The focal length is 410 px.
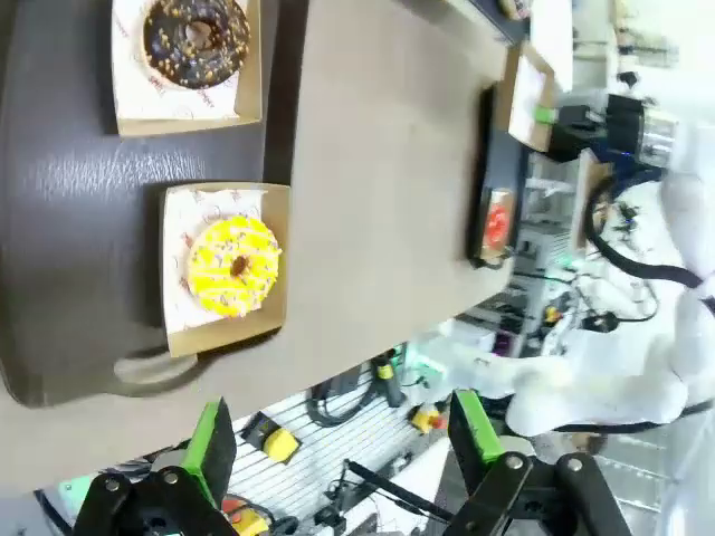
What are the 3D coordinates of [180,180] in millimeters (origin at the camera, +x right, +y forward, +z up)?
(-149, 329, 84)

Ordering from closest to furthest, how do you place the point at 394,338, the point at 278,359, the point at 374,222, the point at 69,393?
the point at 69,393, the point at 278,359, the point at 374,222, the point at 394,338

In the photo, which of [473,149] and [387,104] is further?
[473,149]

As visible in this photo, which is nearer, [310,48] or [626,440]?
[310,48]

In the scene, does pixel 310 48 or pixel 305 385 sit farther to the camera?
pixel 305 385

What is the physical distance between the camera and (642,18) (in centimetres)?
304.2

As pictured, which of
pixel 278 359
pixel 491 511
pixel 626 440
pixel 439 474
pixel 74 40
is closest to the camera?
pixel 491 511

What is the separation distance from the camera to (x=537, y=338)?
256.3 cm

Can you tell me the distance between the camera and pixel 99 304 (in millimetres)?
295

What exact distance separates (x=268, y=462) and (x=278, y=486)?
84 millimetres

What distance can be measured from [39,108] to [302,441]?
0.734 meters

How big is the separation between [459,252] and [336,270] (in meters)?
0.367

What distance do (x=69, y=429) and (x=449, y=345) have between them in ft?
3.059

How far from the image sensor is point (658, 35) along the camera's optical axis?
298.8 cm

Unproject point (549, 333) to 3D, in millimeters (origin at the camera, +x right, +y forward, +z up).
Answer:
(1371, 2552, -397)

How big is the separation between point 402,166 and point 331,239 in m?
0.175

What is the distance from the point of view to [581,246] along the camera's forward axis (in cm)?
223.1

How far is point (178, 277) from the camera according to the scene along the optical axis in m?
0.329

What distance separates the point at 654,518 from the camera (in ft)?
8.436

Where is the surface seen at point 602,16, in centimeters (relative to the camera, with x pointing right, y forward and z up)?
(275.0, 314.1, 283.2)

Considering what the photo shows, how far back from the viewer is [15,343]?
0.782 feet

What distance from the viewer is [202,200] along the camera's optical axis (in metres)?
0.332

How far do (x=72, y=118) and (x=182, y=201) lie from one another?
0.387 ft
